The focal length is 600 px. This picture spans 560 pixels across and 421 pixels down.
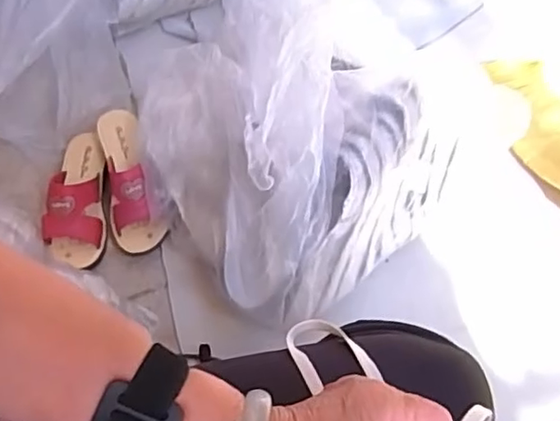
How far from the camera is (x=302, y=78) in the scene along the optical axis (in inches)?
25.54

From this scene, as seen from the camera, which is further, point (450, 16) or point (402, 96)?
point (450, 16)

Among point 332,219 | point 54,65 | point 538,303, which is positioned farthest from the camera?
point 54,65

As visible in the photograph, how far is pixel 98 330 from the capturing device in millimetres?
270

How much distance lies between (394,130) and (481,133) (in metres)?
0.195

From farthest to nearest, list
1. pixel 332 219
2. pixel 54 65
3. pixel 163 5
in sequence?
1. pixel 163 5
2. pixel 54 65
3. pixel 332 219

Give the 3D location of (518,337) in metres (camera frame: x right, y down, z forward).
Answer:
(0.327, 0.174, 0.821)

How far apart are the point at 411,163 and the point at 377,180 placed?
0.061 meters

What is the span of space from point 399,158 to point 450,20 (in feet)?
1.625

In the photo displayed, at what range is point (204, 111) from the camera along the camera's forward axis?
2.594ft

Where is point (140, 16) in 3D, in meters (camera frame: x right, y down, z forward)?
(-0.246, -0.342, 1.059)

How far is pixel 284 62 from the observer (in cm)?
62.7

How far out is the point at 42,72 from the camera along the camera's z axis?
0.951 meters

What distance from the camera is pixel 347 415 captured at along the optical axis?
0.281 meters

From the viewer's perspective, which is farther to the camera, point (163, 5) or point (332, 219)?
point (163, 5)

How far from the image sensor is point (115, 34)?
1.069 meters

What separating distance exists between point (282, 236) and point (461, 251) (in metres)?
0.318

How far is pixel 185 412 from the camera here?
26.4 centimetres

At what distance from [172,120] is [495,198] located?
19.15 inches

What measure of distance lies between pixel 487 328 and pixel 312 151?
0.388 meters

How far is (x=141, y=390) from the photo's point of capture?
0.873ft

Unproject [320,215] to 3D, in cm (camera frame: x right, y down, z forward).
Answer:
(4.9, 0.5, 72.6)

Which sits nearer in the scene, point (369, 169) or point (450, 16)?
point (369, 169)
